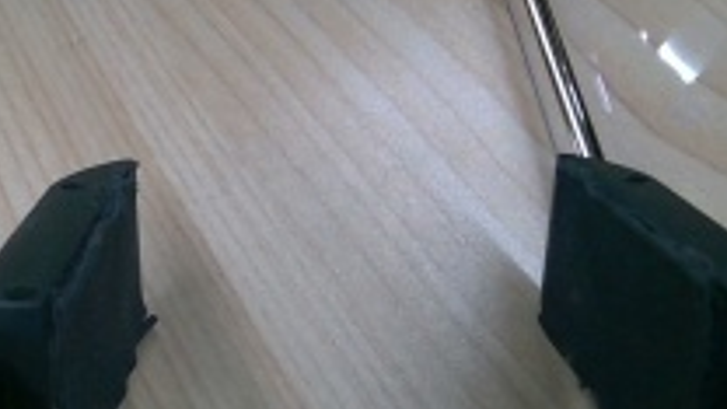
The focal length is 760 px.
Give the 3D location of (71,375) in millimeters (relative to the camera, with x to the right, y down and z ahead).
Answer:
(-25, 15, 64)

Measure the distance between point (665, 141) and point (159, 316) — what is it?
83 millimetres

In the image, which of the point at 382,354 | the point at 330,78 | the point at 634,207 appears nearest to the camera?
the point at 634,207

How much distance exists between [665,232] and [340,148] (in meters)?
0.06

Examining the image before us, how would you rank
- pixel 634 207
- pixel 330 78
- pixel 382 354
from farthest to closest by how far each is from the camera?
1. pixel 330 78
2. pixel 382 354
3. pixel 634 207

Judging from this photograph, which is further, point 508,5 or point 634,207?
point 508,5

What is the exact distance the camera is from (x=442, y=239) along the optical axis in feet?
0.38

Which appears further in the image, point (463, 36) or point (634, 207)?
point (463, 36)

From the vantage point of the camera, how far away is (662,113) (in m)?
0.13

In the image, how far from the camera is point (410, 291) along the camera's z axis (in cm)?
11.0

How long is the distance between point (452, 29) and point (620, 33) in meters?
0.03

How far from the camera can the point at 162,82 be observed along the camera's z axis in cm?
12.4

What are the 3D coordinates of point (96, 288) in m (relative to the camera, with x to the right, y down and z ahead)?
(-0.025, 0.008, 0.070)

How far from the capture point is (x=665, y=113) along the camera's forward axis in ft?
0.42

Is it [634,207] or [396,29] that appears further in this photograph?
[396,29]

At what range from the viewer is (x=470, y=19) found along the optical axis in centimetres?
13.5

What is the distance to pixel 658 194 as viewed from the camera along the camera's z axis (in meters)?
0.08

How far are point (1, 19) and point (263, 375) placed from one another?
7.9 cm

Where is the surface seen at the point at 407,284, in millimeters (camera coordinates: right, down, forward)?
(6, 11, 111)

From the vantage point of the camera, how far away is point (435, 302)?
0.11 m

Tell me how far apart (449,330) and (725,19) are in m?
0.08

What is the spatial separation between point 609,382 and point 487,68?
6.3 centimetres

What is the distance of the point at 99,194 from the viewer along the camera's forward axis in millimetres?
78
